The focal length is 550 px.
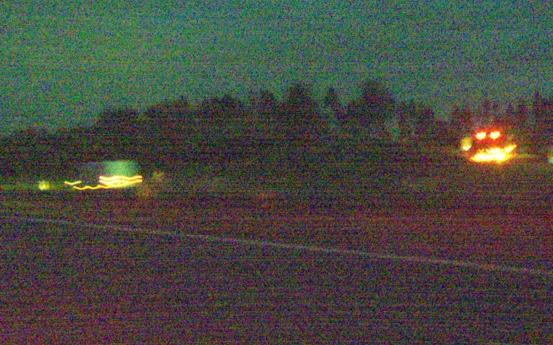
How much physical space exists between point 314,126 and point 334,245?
45.0 m

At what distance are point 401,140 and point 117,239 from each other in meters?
38.7

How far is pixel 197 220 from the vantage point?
15851 millimetres

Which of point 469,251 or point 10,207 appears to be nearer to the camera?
point 469,251

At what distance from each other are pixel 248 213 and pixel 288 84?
143ft

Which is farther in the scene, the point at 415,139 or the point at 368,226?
the point at 415,139

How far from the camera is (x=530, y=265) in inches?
325

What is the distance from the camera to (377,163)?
42.7 m

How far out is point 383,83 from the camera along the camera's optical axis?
4927 cm

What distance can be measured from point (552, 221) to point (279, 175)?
126ft

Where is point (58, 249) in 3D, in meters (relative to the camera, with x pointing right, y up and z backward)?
(-4.55, -1.57, -12.03)

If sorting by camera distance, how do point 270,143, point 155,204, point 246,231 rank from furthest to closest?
point 270,143 > point 155,204 > point 246,231

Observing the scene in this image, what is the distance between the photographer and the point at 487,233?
9724 mm

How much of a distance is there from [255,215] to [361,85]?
38.7 meters

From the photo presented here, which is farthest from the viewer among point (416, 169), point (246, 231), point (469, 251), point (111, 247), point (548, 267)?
point (416, 169)

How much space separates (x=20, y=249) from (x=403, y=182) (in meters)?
26.9

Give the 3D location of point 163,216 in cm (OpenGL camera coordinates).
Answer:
(-343, -130, -1715)

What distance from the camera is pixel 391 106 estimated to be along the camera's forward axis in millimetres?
49428

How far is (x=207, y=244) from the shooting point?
11.9 meters

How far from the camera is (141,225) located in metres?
17.3

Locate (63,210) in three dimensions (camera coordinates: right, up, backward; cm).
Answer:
(-822, -142, -2213)

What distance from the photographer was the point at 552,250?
875 cm
